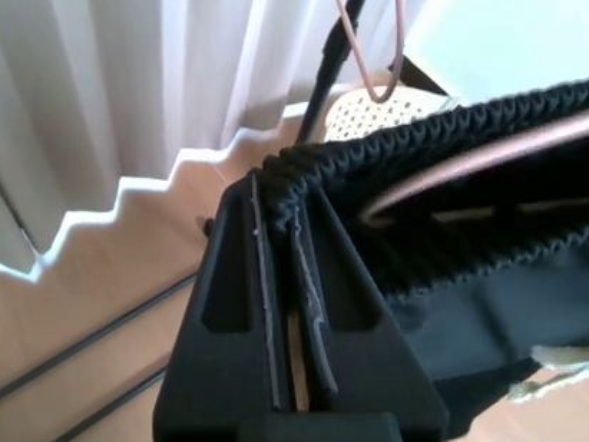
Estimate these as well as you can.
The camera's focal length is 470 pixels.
the point at x=423, y=43 observed depth - 67.1 inches
lens-to-point at x=27, y=335 distance - 42.6 inches
the point at x=162, y=279 → the point at x=27, y=335 length - 14.1 inches
the point at x=162, y=279 distance from viewpoint - 48.5 inches
the point at x=462, y=86 depth from viewpoint - 65.8 inches
closer: the point at x=22, y=340 or the point at x=58, y=55 - the point at x=58, y=55
camera depth of the point at x=176, y=69 - 42.0 inches
